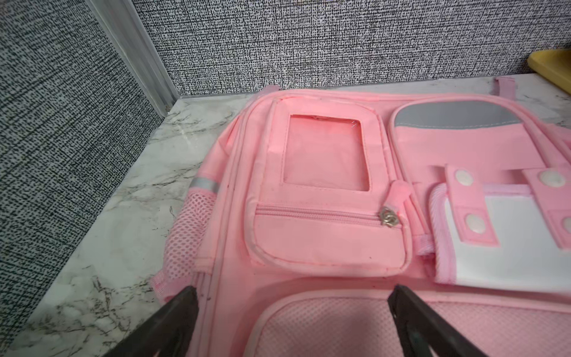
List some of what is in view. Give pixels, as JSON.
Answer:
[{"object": "mesh pocket", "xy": [370, 327]}]

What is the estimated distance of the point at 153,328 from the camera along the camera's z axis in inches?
2.62

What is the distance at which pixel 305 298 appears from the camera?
0.336 ft

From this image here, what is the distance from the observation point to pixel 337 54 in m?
0.382

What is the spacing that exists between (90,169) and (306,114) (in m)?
0.295

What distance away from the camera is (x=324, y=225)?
12.6 cm

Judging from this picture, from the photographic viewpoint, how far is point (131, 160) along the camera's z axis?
1.050ft

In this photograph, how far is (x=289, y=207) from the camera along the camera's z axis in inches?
5.22

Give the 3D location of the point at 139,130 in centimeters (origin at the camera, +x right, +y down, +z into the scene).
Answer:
(-25.6, -7.9, 34.2)

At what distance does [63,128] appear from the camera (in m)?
0.247

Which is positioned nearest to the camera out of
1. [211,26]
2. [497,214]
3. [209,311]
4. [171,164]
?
[209,311]

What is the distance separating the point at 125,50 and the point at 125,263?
332 millimetres

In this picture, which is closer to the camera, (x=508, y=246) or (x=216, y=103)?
(x=508, y=246)

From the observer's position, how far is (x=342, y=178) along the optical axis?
0.509 ft

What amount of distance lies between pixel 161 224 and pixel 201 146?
128 millimetres

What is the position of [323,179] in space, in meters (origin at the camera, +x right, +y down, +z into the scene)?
(0.027, 0.000, 0.156)

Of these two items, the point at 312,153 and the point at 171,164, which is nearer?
the point at 312,153

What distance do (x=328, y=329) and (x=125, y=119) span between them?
39.6 cm
